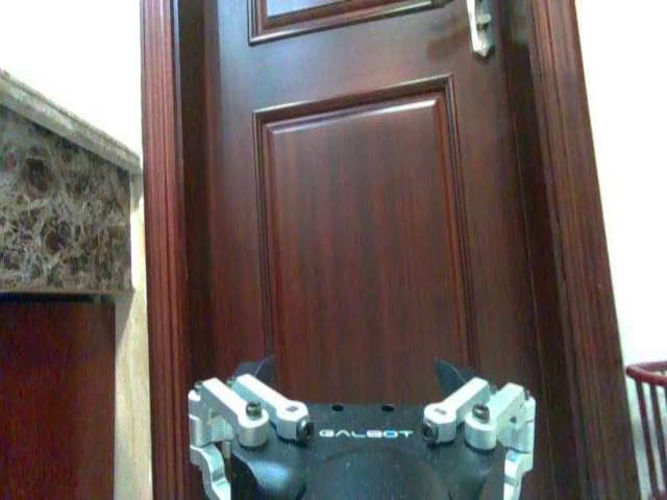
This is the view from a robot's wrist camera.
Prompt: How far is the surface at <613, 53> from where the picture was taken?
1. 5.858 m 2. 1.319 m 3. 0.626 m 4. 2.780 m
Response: 3.

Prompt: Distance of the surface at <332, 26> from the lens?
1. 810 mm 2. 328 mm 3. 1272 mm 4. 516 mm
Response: 1.

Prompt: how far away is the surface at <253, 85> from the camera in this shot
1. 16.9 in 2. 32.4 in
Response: 2.

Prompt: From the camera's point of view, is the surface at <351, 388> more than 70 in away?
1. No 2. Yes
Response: 1.

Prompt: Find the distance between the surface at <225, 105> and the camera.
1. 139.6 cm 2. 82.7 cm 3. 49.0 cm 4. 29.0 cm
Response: 2.

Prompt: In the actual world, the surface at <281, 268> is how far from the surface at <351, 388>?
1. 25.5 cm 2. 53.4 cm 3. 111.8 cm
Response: 1.

